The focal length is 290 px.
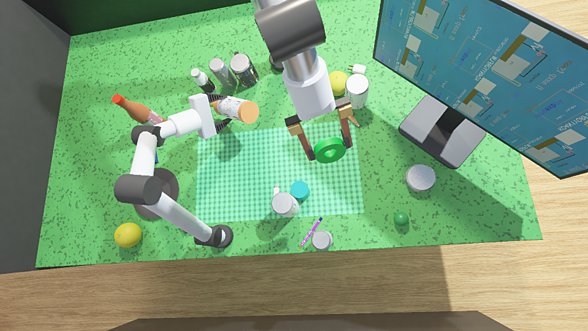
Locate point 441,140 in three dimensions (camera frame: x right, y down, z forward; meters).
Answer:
(0.462, -0.077, 0.912)

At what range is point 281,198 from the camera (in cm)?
83.9

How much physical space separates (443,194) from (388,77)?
1.397 feet

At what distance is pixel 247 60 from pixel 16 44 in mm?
866

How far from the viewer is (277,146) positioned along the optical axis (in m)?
1.011

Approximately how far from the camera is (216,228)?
84.7cm

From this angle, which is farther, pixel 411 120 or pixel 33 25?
pixel 33 25

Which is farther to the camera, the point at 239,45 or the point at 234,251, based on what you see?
the point at 239,45

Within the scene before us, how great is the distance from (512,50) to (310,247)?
0.691 meters

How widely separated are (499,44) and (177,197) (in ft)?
3.188

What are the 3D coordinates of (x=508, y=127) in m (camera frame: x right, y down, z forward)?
(0.506, -0.091, 0.690)

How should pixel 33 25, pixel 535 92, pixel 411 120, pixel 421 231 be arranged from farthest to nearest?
pixel 33 25, pixel 411 120, pixel 421 231, pixel 535 92

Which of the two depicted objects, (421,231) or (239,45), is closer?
(421,231)

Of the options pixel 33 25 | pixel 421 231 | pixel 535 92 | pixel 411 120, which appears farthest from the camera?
pixel 33 25

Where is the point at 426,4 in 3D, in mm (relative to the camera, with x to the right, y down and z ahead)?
(262, -318, 580)

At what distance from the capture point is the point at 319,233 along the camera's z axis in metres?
0.786

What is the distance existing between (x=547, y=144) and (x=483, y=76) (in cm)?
21.5

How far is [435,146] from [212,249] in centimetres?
78.4

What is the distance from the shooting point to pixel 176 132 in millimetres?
824

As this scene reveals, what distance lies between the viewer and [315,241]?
2.571ft

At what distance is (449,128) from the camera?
0.893 metres

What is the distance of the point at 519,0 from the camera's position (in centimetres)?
163.2

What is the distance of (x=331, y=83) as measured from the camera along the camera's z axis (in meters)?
0.958
